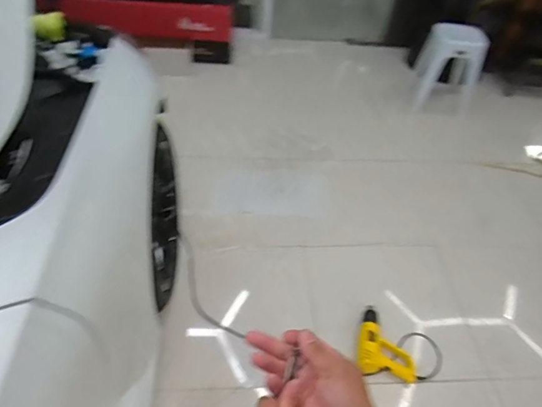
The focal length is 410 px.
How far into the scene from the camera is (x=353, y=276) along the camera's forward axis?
1.72 metres

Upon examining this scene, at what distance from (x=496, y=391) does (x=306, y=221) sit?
1.00 meters

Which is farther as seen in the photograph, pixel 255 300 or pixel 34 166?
pixel 255 300

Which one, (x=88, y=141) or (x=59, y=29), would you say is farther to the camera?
(x=59, y=29)

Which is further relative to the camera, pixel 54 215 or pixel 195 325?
pixel 195 325

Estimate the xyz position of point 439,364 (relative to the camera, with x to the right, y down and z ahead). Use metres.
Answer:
(0.649, 0.620, 1.576)

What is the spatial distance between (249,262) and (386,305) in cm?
60.6

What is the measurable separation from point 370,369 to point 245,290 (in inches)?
22.68

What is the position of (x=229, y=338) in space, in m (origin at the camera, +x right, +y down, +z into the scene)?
(-0.149, 0.483, 1.467)

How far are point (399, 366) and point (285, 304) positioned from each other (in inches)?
19.25

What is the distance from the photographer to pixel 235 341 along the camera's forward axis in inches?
57.74

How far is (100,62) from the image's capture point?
3.854ft

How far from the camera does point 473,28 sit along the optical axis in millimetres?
2436

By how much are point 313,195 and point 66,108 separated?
4.022 ft

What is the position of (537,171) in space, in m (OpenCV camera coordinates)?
(1.589, -0.188, 2.432)

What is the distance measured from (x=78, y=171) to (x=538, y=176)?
8.315 feet

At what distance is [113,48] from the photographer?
124.5 cm

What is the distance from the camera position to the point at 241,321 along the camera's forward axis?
5.406 ft

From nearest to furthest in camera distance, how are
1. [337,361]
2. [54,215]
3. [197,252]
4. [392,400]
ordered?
[337,361]
[54,215]
[392,400]
[197,252]

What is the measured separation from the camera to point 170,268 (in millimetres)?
1523

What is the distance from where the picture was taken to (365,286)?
1.71 metres

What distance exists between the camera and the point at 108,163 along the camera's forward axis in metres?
0.89

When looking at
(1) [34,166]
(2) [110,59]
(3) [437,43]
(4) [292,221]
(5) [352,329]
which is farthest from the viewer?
(3) [437,43]
